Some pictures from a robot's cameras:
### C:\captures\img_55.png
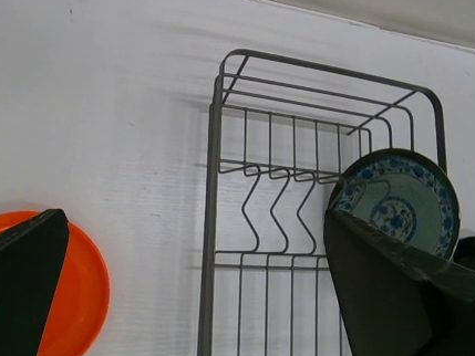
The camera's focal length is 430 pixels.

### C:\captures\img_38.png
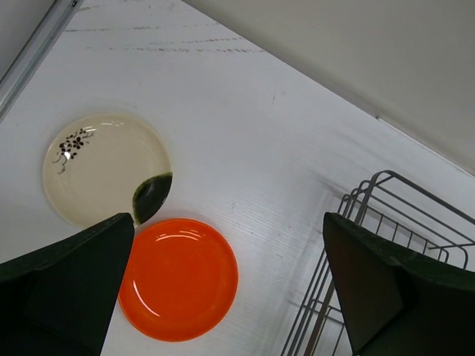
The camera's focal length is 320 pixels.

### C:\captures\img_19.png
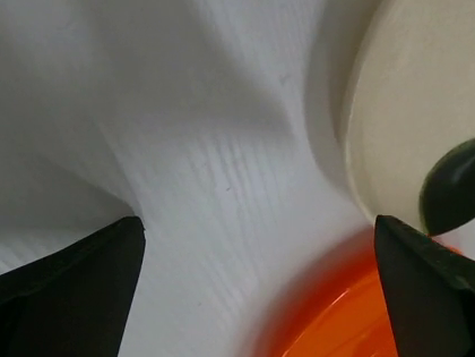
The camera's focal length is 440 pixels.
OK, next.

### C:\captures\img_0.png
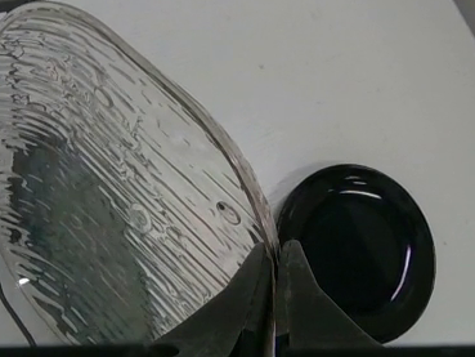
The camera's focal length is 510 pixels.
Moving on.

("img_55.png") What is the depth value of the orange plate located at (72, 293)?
40 cm
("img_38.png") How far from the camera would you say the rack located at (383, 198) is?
51 cm
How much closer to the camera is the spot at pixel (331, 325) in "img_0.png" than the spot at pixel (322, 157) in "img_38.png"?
41 cm
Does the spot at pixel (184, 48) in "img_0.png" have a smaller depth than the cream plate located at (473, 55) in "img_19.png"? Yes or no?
no
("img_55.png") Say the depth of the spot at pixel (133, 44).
47 cm
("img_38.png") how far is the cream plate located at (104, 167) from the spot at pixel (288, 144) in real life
26 cm
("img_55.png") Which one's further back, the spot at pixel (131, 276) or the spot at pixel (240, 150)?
the spot at pixel (240, 150)
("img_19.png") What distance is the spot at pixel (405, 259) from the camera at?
11 cm
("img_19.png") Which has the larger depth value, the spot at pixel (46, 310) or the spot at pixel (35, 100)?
the spot at pixel (35, 100)
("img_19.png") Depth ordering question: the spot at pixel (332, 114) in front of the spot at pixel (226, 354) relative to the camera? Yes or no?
yes
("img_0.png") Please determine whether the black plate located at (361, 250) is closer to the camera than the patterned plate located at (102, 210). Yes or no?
no
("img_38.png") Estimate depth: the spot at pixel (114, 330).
38 cm
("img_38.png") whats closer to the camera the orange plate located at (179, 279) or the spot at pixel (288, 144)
the orange plate located at (179, 279)
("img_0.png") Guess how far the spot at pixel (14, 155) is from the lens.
20 cm
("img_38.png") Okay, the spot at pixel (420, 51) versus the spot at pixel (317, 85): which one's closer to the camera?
the spot at pixel (420, 51)
